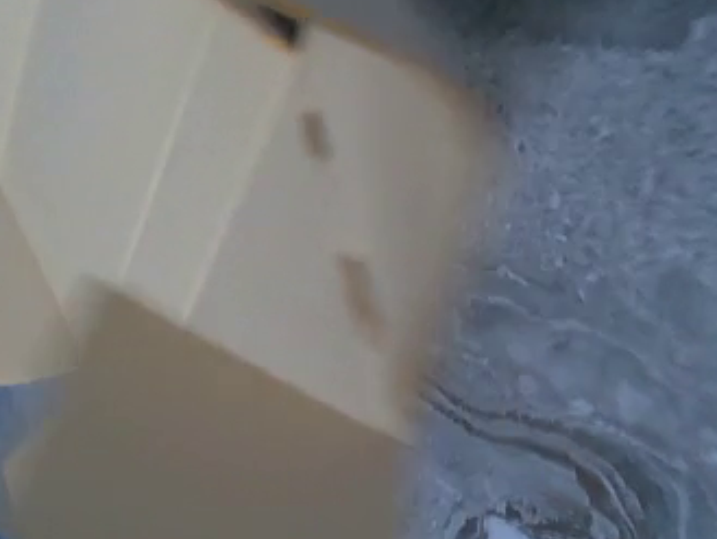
Is distance camera to point 66,38 smaller than 0.5 metres? Reply YES or NO.
=> YES
what is distance of point 73,173 to the camera
Use m. Digits only.
=> 0.29
Order point 696,60 and point 62,186 by distance to the camera: which is closest?
=> point 696,60
